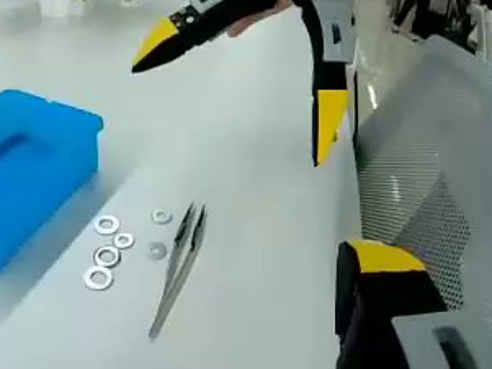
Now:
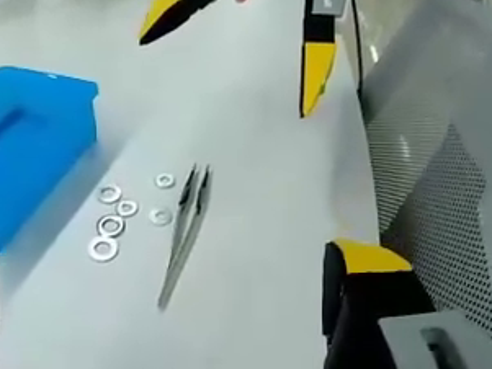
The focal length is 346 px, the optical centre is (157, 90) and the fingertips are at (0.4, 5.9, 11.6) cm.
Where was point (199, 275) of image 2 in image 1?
[192, 307]
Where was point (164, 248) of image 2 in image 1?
[157, 282]
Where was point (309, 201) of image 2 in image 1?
[302, 244]
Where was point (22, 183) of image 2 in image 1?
[23, 208]
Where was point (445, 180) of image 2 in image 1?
[431, 229]
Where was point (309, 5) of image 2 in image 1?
[319, 52]
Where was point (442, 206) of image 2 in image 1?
[426, 253]
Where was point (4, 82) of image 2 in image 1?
[9, 105]
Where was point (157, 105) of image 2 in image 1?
[157, 139]
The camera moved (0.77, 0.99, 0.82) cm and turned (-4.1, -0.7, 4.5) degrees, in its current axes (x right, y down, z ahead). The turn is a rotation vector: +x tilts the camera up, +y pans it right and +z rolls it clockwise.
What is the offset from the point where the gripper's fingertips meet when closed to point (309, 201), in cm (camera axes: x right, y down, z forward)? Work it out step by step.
In image 1: (302, 244)
Lens distortion: too large to triangulate
Depth: about 23.0 cm
Right of the camera: about 11.3 cm
Down from the camera: about 8.3 cm
From the fingertips = (right, down, depth) - fingertips = (11.3, 8.3, 23.0) - (0.4, 5.9, 11.6) = (10.9, 2.4, 11.4) cm
Would the fingertips close on that exact spot? no
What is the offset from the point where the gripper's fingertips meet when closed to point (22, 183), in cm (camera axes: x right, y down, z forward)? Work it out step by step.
In image 1: (23, 208)
Lens distortion: noticeable, but triangulation still works here
With the camera's turn undone = (23, 208) rotated by (4.1, 0.7, -4.5) degrees = (39, 190)
Parallax in x = 39 - 22 = 17 px
Pixels from centre = 39 - 157 = -118 px
Depth = (focal length * move right - pixels from centre * move ahead) / parallax = (346 * 0.77 - (-118) * 0.82) / 17 = (266.42 - (-96.76)) / 17 = 363.18 / 17 = 21.4 cm
Right of the camera: about -9.1 cm
Down from the camera: about 6.3 cm
From the fingertips = (right, down, depth) - fingertips = (-9.1, 6.3, 21.4) - (0.4, 5.9, 11.6) = (-9.5, 0.4, 9.8) cm
Would the fingertips close on that exact spot? no
